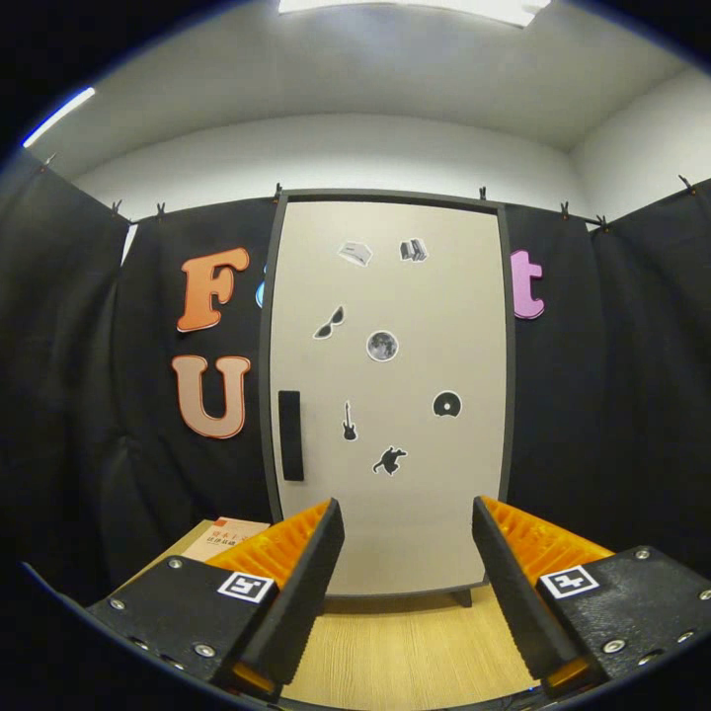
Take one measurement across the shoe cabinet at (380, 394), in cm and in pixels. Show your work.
Real size ≈ 38.7 cm
Opposite edges: (265, 392), (512, 398)
Apparent size = sqrt((512 - 265)^2 + (398 - 392)^2) = 247 px
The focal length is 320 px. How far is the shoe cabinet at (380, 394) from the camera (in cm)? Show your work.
Distance = focal length * real size / apparent size = 320 * 38.7 / 247 = 50.1 cm
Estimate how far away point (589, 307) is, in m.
1.171
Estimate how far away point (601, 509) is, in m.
1.007
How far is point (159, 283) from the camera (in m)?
0.924
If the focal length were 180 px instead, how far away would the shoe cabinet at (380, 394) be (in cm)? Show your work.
Distance = focal length * real size / apparent size = 180 * 38.7 / 247 = 28.2 cm
